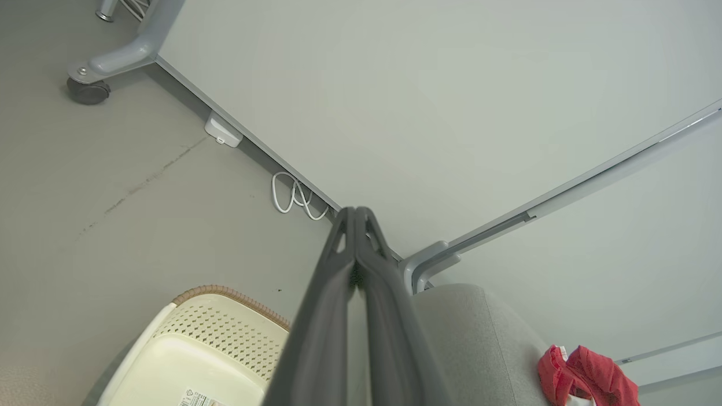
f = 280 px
<question>Find the depth of pixel 276,187. [centimetres]</question>
<answer>82.2</answer>
<question>How far away does pixel 339,45 sit from the point where this was shot? [centimetres]</question>
<answer>59.6</answer>
<question>What's the depth to pixel 339,47? [centimetres]</question>
<answer>59.8</answer>
<question>depth of pixel 218,113
[centimetres]</question>
<answer>71.6</answer>
